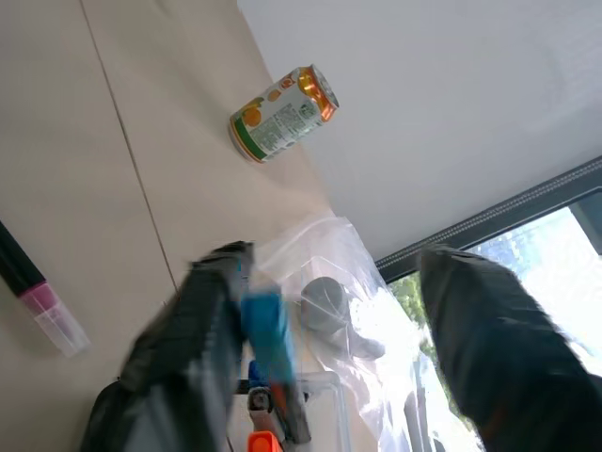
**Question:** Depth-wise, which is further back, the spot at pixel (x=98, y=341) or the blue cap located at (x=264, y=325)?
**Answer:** spot at pixel (x=98, y=341)

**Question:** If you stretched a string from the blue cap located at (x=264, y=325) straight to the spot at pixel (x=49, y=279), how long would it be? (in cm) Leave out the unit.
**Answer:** 11.8

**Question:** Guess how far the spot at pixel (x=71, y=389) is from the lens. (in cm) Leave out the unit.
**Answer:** 13.6

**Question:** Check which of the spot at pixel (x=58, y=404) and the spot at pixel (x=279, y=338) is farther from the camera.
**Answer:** spot at pixel (x=58, y=404)

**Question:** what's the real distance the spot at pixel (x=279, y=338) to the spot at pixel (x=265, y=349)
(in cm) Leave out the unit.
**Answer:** 0.4

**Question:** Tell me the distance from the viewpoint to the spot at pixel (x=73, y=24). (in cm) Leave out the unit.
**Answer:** 24.8

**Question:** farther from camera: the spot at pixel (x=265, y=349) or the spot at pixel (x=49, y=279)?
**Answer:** spot at pixel (x=49, y=279)

